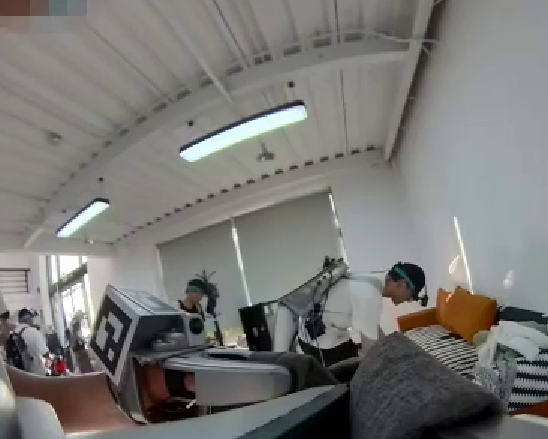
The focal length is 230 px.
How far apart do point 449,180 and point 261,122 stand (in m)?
1.653

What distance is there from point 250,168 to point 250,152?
40.3cm

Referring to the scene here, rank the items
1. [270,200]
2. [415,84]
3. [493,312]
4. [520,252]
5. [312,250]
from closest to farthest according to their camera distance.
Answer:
[520,252] → [493,312] → [415,84] → [312,250] → [270,200]

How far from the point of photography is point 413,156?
229.9cm

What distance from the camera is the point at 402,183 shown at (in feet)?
9.603

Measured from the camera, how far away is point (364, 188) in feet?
10.477

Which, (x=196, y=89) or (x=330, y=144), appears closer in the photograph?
(x=196, y=89)

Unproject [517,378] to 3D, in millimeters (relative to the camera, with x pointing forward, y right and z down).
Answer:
(372, 881, 578)

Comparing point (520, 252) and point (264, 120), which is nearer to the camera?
point (520, 252)

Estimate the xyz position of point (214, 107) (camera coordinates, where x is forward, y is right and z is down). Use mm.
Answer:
(1942, -517, -920)

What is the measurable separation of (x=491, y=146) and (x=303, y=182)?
271.3 centimetres

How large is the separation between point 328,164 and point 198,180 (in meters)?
1.891

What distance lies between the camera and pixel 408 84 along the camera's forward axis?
1.760 metres

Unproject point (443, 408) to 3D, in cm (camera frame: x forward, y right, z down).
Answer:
(3.7, 4.5, 5.3)

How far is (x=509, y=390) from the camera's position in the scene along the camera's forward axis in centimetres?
36.4

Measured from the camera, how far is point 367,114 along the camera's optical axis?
2490 mm

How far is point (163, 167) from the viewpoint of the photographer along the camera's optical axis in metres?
2.942

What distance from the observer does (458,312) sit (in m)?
1.217

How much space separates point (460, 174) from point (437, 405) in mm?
1919

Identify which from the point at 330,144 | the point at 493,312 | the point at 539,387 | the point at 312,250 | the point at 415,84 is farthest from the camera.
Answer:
the point at 312,250

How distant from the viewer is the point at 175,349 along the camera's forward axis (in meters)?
0.187

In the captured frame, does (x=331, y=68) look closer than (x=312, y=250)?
Yes

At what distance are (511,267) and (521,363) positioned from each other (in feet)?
2.248
